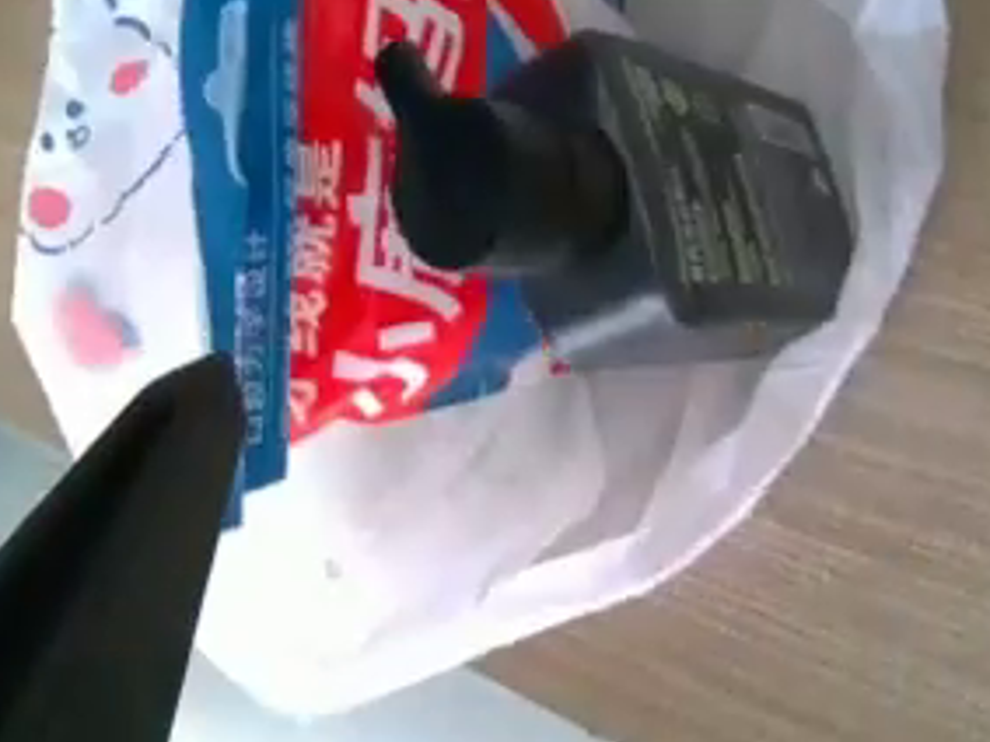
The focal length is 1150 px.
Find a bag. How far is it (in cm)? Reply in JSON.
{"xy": [484, 488], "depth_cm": 33.8}
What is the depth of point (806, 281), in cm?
27.9
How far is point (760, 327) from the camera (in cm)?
26.9
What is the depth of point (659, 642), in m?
0.324
